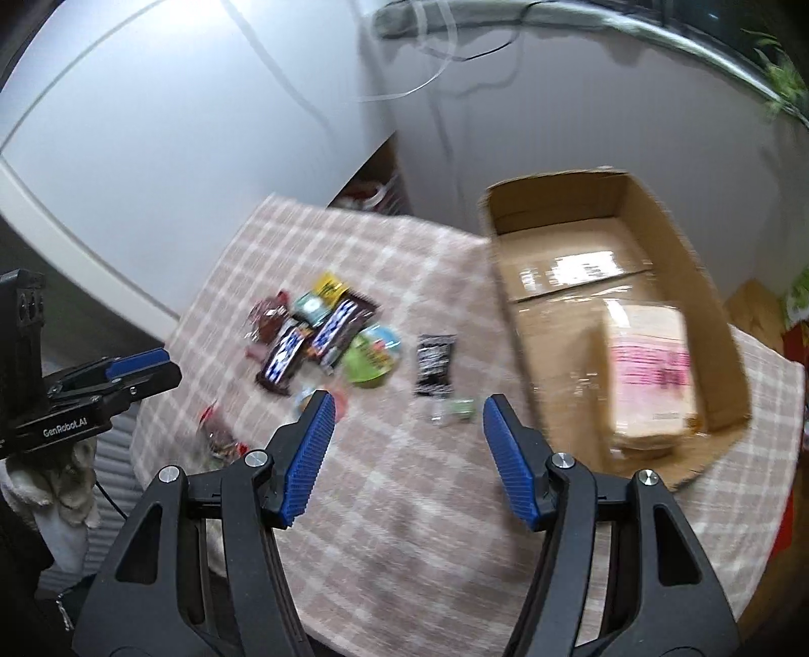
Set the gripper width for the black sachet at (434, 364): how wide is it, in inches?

about 1.0 in

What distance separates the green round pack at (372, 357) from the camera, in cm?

about 25.0 cm

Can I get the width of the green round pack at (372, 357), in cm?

about 5.5 cm

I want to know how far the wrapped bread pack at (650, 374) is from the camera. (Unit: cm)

about 16.5 cm

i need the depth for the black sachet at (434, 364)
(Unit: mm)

about 245 mm

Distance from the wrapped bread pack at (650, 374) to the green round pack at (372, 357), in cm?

about 21.5 cm

